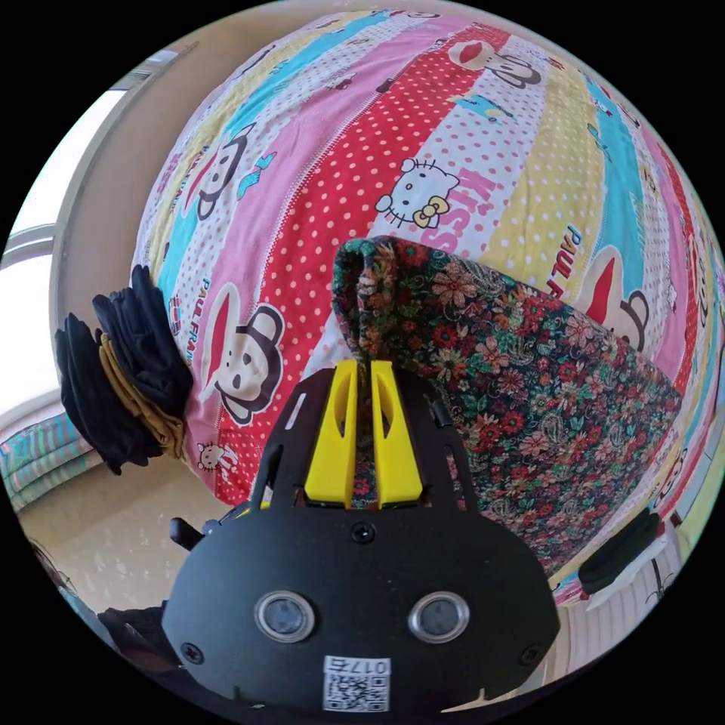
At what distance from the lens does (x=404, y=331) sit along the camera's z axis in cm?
16.3

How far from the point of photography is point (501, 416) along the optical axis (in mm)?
153

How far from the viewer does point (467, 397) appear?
0.522 feet

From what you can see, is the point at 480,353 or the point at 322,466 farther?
the point at 480,353

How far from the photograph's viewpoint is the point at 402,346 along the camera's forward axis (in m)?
0.17

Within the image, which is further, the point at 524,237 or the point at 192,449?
the point at 192,449

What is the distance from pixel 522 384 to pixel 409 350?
0.324ft

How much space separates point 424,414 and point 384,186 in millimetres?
189

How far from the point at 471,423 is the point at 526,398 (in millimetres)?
52

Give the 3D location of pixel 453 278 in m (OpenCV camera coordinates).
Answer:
(0.067, -0.069, 0.141)

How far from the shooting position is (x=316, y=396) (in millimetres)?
92

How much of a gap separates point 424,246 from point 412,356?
8.6 centimetres

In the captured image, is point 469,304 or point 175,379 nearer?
point 469,304

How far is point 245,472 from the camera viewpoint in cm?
27.4

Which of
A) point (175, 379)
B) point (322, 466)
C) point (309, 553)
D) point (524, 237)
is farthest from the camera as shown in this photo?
point (175, 379)

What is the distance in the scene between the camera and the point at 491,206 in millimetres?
123

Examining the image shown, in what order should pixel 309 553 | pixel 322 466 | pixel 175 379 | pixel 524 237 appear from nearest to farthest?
1. pixel 309 553
2. pixel 322 466
3. pixel 524 237
4. pixel 175 379

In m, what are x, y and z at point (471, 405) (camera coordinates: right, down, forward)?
(0.088, 0.028, 0.159)

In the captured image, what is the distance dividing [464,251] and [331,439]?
161 mm

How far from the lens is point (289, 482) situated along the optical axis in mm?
61

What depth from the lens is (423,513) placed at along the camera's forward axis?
0.05 metres

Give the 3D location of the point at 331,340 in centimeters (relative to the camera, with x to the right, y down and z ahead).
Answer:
(-2.9, -2.7, 18.8)

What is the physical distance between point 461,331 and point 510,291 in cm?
5.1
